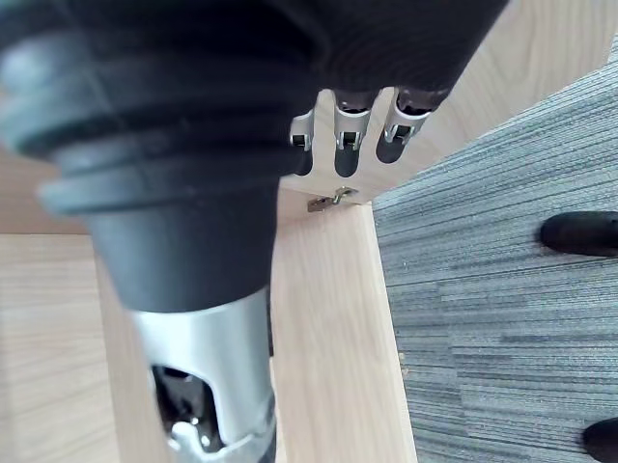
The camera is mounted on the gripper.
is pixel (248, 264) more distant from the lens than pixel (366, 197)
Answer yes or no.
No.

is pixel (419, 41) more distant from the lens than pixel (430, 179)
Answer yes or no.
No.

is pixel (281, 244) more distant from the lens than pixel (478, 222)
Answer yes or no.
Yes.

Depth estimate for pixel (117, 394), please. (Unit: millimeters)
494

